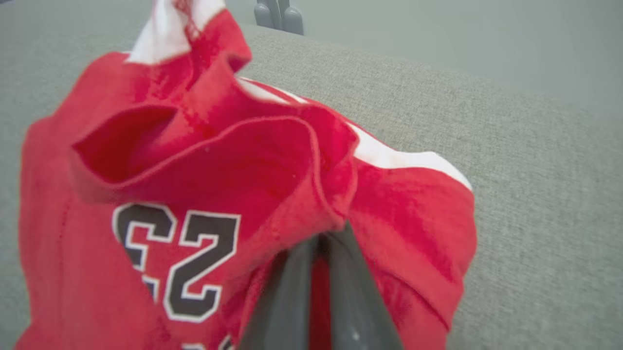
Need to know if the surface at [538, 335] is further from the camera than the surface at [565, 233]. Return a boolean.
=> False
Let me know the depth of the surface at [536, 178].
=> Approx. 13.3 cm
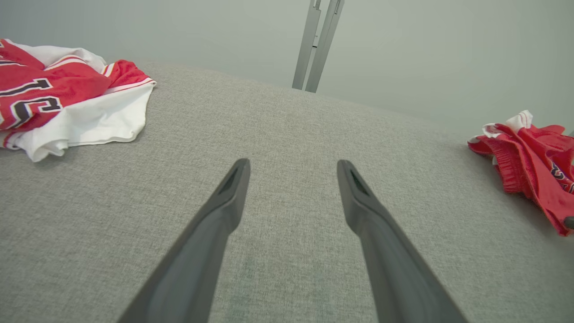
Need to know if the surface at [416, 147] is further from the camera than the surface at [205, 295]. Return a boolean.
=> True
Let me know the depth of the surface at [76, 289].
=> Approx. 12.2 cm
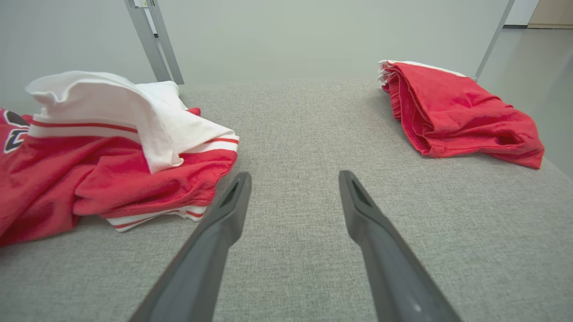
Need to know if the surface at [321, 139] is further from the camera than the surface at [357, 67]. Return a boolean.
=> False
Let me know the depth of the surface at [423, 300].
=> Approx. 5.2 cm
